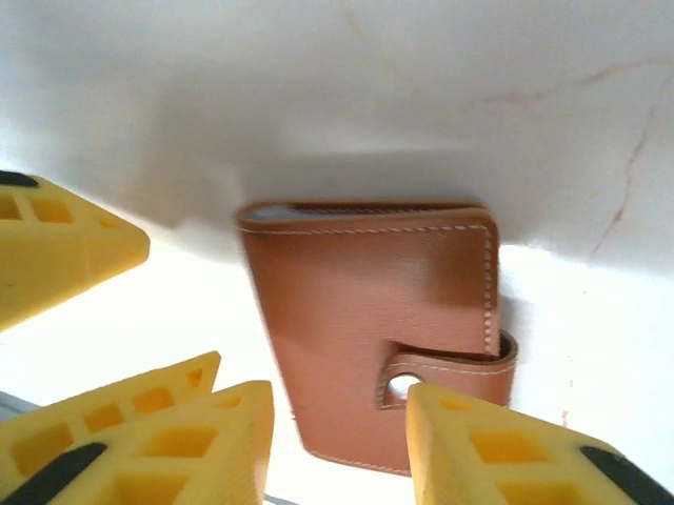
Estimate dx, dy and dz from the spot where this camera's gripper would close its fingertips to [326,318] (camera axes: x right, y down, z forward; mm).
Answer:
(-4, -14, 32)

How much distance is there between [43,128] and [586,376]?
8.04 inches

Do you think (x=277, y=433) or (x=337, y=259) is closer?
(x=337, y=259)

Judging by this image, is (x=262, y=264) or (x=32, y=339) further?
(x=32, y=339)

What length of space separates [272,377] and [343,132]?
0.367 ft

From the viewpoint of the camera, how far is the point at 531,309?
0.12 metres

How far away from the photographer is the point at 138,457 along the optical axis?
0.06 m

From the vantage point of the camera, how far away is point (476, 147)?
106 mm

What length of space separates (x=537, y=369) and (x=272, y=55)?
12.4 centimetres

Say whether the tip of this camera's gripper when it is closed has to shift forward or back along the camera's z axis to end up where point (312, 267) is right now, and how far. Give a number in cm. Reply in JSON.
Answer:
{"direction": "forward", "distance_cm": 2.5}

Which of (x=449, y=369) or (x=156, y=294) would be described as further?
(x=156, y=294)

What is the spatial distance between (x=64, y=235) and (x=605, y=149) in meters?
0.14

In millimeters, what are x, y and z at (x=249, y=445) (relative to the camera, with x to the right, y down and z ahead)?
(-15, 34, 72)

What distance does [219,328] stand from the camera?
17.3 cm

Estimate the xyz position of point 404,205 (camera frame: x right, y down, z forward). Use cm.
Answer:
(2.0, -1.3, 11.8)

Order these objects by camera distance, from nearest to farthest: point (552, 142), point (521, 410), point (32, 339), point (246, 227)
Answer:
point (552, 142), point (246, 227), point (521, 410), point (32, 339)

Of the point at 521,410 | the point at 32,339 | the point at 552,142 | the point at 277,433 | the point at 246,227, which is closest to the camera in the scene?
the point at 552,142

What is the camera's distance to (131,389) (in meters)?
0.10

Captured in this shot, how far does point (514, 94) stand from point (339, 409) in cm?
11.2

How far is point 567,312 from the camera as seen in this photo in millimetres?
120

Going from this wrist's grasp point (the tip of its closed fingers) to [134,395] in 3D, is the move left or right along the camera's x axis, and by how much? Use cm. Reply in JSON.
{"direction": "left", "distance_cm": 4.9}

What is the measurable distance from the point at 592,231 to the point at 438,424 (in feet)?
0.23

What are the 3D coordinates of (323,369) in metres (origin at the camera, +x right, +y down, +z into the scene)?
(-0.004, 0.039, 0.138)

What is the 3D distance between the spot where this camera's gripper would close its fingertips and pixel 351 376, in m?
0.04

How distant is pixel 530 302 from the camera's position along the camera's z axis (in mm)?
122

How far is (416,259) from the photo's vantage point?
0.11 metres

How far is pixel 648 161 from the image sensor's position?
0.10 metres
